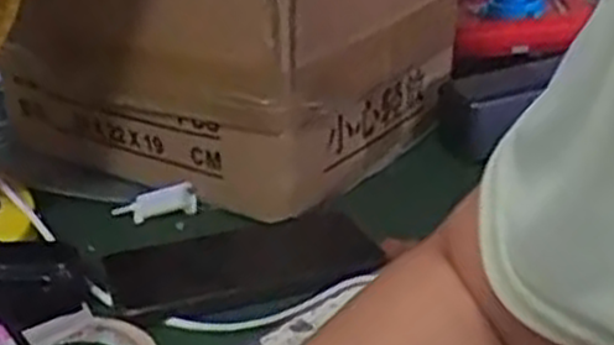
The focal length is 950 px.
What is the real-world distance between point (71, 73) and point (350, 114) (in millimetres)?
288

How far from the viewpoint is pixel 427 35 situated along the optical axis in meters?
0.72

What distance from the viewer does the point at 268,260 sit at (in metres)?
0.64

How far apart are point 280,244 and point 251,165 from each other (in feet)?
0.19

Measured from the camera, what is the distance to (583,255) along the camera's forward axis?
0.31 m

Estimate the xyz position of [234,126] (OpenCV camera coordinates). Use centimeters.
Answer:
(-4.8, -3.0, 62.6)

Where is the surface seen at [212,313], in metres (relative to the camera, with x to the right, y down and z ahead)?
(-0.054, 0.081, 0.544)

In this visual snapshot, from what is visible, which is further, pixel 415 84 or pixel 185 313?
pixel 415 84

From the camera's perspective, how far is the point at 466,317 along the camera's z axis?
0.38m

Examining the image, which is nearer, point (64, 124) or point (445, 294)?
point (445, 294)

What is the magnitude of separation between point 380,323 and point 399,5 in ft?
1.12

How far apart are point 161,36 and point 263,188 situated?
12.4 centimetres

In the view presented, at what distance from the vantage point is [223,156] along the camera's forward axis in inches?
25.19

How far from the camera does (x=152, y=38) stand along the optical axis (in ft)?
1.95

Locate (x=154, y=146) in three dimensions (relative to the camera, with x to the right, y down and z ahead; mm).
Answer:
(-110, -19, 677)

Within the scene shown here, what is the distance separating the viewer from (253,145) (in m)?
0.62

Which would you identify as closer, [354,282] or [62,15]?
[354,282]

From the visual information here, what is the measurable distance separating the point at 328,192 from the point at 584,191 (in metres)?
0.38

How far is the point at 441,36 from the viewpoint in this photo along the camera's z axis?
74.6cm

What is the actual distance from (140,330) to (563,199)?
28.5cm

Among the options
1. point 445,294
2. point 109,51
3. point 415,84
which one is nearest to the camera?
point 445,294

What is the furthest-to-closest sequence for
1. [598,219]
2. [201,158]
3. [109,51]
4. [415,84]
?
[109,51], [415,84], [201,158], [598,219]

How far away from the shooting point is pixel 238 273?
0.64 m
